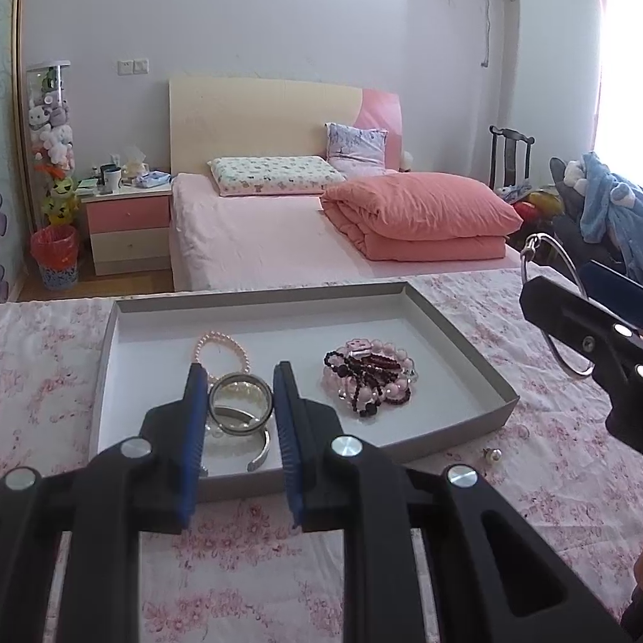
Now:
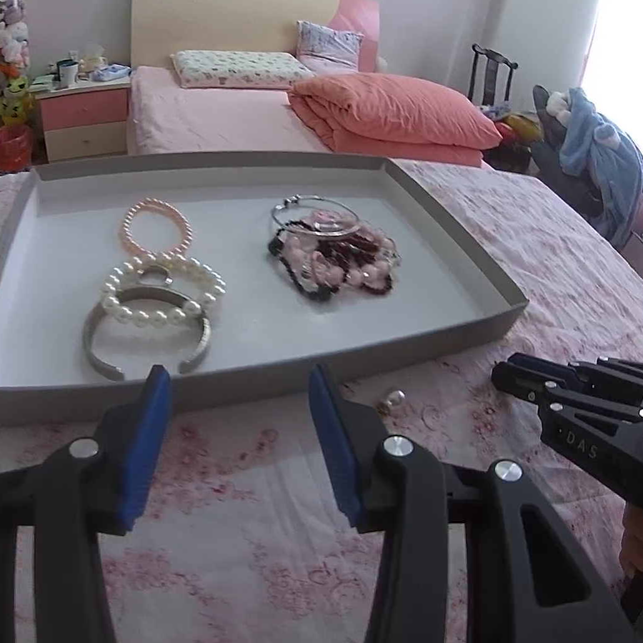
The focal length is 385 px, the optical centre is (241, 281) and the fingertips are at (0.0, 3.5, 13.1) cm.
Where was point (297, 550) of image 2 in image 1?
[332, 588]
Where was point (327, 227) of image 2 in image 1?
[359, 353]
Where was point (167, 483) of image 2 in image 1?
[240, 545]
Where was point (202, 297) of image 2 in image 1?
[262, 414]
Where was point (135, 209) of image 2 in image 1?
[202, 341]
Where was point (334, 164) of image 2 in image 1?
[363, 292]
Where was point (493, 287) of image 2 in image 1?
[492, 388]
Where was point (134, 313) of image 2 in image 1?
[211, 428]
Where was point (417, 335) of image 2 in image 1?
[428, 433]
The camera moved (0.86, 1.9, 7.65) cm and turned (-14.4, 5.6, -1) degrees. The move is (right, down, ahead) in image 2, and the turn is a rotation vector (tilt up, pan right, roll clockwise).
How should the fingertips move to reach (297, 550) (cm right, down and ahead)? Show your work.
Match in image 1: (332, 588)
Lens distortion: too large to triangulate
Estimated depth ≈ 12.8 cm
Right of the camera ≈ 2.3 cm
Down from the camera ≈ 11.0 cm
Offset = (right, down, depth) - fingertips = (2.3, 11.0, 12.8) - (0.0, 3.5, 13.1) = (2.3, 7.5, -0.3) cm
Is that point where the fingertips would close? no
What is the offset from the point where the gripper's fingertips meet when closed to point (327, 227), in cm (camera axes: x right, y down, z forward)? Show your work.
Match in image 1: (359, 353)
Lens distortion: too large to triangulate
Estimated depth ≈ 27.8 cm
Right of the camera ≈ 6.4 cm
Down from the camera ≈ -4.0 cm
Offset = (right, down, depth) - fingertips = (6.4, -4.0, 27.8) - (0.0, 3.5, 13.1) = (6.4, -7.5, 14.7) cm
Is that point where the fingertips would close? no
